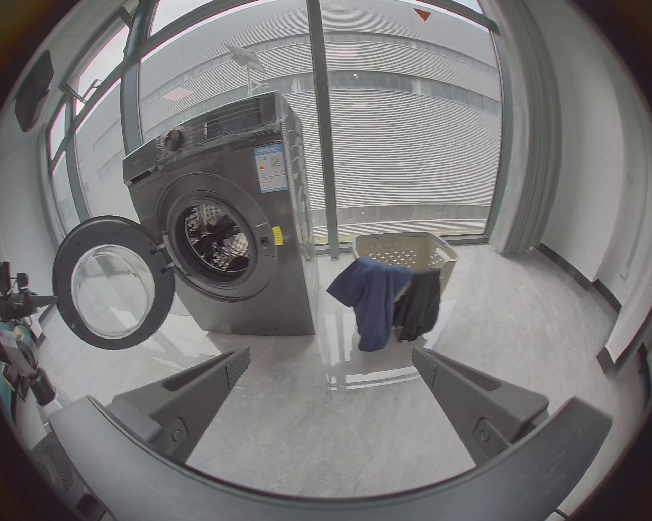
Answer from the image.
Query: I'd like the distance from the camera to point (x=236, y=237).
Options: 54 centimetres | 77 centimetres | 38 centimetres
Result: 77 centimetres
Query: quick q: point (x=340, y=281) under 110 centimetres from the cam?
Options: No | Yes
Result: Yes
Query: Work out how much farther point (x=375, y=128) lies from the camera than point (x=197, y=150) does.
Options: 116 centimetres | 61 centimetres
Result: 61 centimetres
